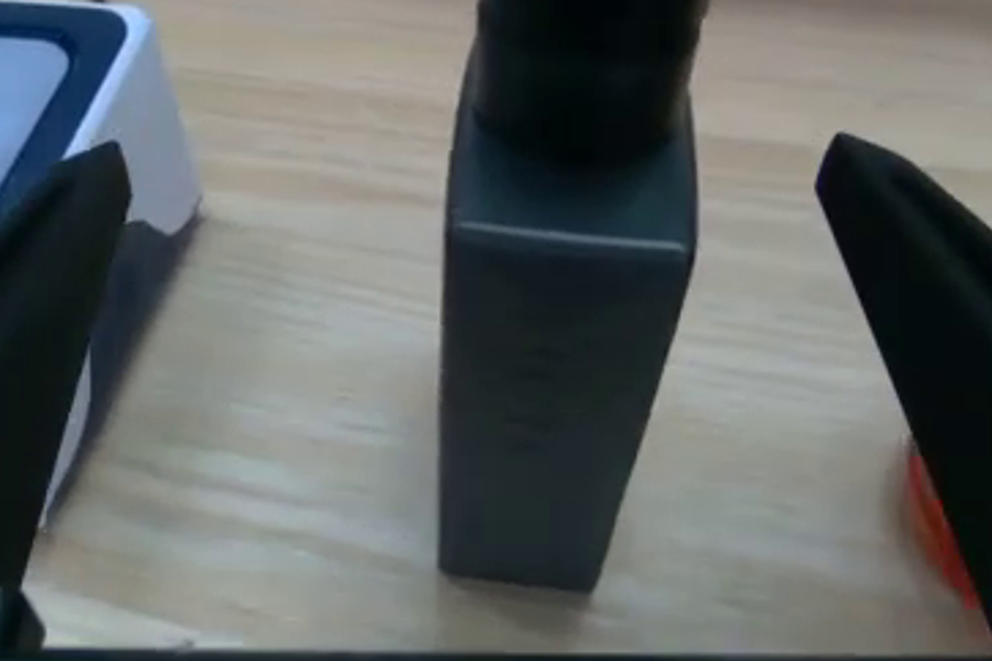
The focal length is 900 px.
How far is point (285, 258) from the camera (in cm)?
26.6
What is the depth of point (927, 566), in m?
0.196
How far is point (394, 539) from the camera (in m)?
0.203
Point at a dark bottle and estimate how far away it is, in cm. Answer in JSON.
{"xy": [577, 260], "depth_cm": 12.3}
